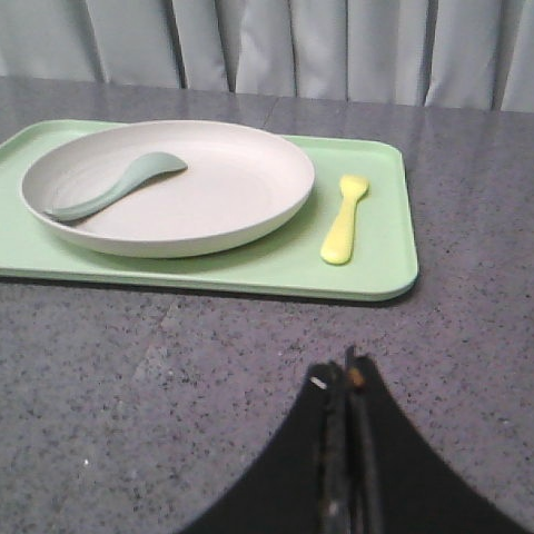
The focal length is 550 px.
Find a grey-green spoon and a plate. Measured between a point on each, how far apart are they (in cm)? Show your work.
Grey-green spoon: pixel (154, 164), depth ≈ 48.1 cm
Plate: pixel (245, 183), depth ≈ 49.6 cm
Gap in the image plane ≈ 7.8 cm
Depth gap = 49.6 - 48.1 = 1.5 cm
Distance = sqrt(gap in the image plane^2 + depth gap^2) = sqrt(7.8^2 + 1.5^2) = 7.9 cm
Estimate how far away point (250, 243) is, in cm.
41.2
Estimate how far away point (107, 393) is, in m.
0.29
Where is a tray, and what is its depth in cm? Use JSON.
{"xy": [283, 264], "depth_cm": 39.1}
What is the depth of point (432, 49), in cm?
69.6
